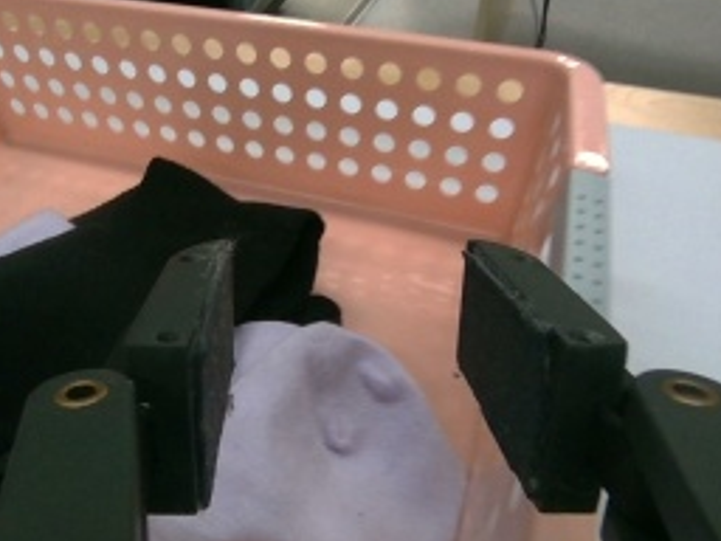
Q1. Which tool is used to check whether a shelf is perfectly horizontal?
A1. A spirit level

Q2. What's the camera depth reading for the spot at column 325, row 449 (m)?
A2. Looks like 0.175 m.

Q3. Tell me how far into the scene the point at column 232, row 111 sits, measured from the camera. Report lengths in m.
A3. About 0.256 m.

Q4. distance from camera to the point at column 635, row 235 (m)?
A4. 0.273 m, roughly.

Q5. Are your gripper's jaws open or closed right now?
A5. They are open.

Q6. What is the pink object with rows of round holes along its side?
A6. It is a plastic basket.

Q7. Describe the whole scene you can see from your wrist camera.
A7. Two dark gripper jaws reach over a container holding soft fabric items, some black and some pale purple. To the right of the container is a light-coloured surface with a wooden strip behind it.

